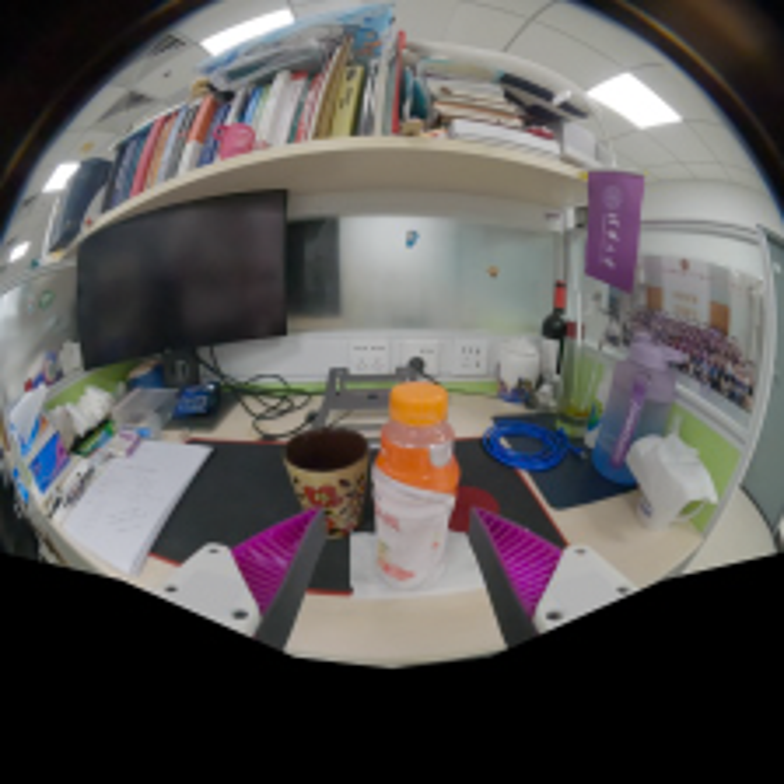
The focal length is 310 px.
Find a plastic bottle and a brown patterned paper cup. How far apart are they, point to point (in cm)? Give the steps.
Plastic bottle: at (414, 470), depth ≈ 20.0 cm
Brown patterned paper cup: at (316, 484), depth ≈ 26.8 cm
Difference in the image plane ≈ 9.2 cm
Depth difference = 26.8 - 20.0 = 6.8 cm
Straight-line distance = √(difference in the image plane² + depth difference²) = √(9.2² + 6.8²) = 11.4 cm
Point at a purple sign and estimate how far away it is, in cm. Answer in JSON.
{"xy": [614, 197], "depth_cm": 29.5}
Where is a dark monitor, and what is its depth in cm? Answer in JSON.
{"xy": [208, 271], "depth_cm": 50.8}
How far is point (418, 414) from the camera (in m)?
0.195
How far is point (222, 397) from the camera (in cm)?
66.7
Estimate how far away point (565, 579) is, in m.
0.070
